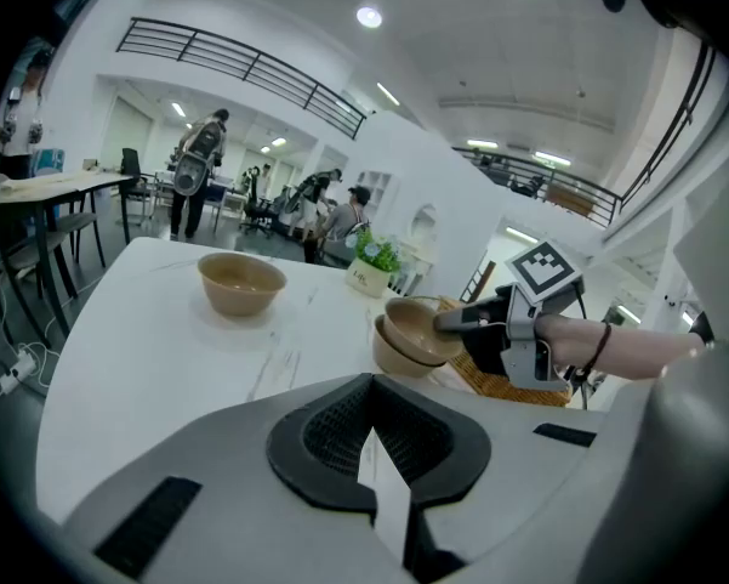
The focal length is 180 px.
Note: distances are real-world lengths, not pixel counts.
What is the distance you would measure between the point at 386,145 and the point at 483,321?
4.158 m

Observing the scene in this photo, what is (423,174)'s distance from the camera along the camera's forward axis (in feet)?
8.609

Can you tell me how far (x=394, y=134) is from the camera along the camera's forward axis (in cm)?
295.0

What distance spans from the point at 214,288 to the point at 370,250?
0.339 meters

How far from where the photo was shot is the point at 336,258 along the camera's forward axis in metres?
1.705

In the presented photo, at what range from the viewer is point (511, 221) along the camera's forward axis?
3.236 metres

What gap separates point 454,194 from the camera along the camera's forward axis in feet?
7.742

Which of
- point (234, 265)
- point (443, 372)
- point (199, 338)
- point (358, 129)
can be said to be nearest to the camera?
point (199, 338)

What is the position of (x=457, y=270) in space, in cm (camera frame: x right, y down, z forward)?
(131.4, -30.2, 240.0)

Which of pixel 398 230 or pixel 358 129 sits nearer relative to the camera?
pixel 398 230

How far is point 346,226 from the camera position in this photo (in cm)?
166.7

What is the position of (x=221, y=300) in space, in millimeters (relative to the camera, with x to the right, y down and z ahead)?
(-163, 11, 180)

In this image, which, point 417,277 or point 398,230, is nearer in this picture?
point 417,277

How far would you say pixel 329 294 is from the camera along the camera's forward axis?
0.396 meters

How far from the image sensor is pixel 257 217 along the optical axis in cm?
292.1

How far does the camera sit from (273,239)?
10.114 ft

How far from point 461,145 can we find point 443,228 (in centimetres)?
443.1

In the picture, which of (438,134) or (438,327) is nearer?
(438,327)

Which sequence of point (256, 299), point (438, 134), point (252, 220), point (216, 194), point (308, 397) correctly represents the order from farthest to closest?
point (438, 134)
point (252, 220)
point (216, 194)
point (256, 299)
point (308, 397)

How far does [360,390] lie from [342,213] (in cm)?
179.6

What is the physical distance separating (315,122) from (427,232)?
3.588m

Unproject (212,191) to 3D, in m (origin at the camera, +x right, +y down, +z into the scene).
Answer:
(-2.520, -1.639, 2.291)

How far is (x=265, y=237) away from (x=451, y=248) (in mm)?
3118
